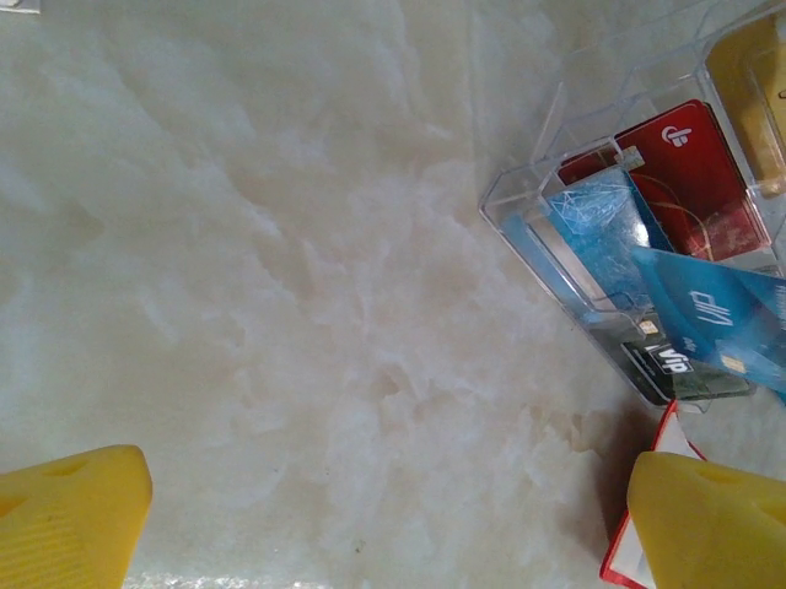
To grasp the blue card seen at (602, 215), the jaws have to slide right.
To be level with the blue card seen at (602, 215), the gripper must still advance 13.0 cm.
